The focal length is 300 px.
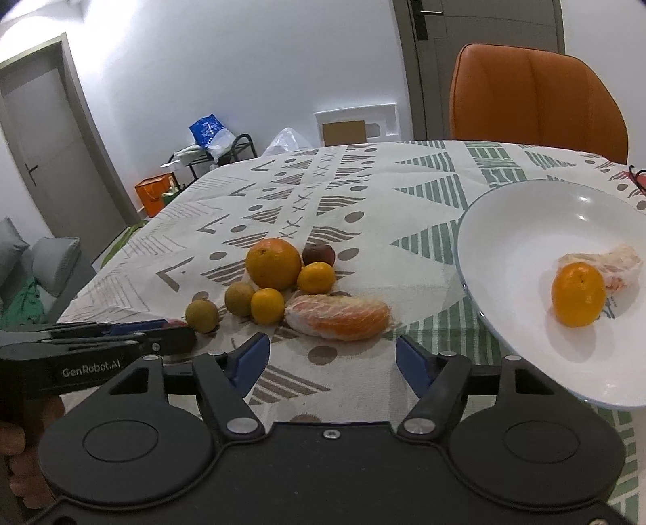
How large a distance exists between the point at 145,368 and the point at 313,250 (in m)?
0.17

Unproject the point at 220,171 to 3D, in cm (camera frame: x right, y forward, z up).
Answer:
(-20.6, 51.3, 17.8)

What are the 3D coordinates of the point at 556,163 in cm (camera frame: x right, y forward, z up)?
(30.0, 30.1, 13.8)

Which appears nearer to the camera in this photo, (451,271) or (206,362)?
(206,362)

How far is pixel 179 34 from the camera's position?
132.1 cm

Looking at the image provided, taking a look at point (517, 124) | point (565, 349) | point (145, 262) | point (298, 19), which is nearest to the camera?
point (565, 349)

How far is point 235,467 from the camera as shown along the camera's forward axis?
44 millimetres

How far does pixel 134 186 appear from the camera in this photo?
2.27 metres

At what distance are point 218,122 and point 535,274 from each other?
79.99 inches

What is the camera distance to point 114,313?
0.836 feet

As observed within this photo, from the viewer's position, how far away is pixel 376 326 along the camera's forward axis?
0.587 ft

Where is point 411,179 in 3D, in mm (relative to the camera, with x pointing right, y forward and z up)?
(88, 316, 96)

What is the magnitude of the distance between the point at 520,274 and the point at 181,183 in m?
2.30

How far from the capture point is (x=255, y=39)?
131.8 centimetres

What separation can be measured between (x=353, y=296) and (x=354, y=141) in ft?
5.12

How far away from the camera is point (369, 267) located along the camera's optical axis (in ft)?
0.75

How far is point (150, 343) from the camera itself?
0.15 metres

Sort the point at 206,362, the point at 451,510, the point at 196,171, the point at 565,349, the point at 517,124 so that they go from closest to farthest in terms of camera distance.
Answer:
the point at 451,510 < the point at 206,362 < the point at 565,349 < the point at 517,124 < the point at 196,171

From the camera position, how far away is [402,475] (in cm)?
4.3

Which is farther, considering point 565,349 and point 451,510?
point 565,349

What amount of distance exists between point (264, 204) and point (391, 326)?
23.4cm

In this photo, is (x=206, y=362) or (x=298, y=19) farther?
(x=298, y=19)

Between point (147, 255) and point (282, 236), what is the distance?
19.0 cm
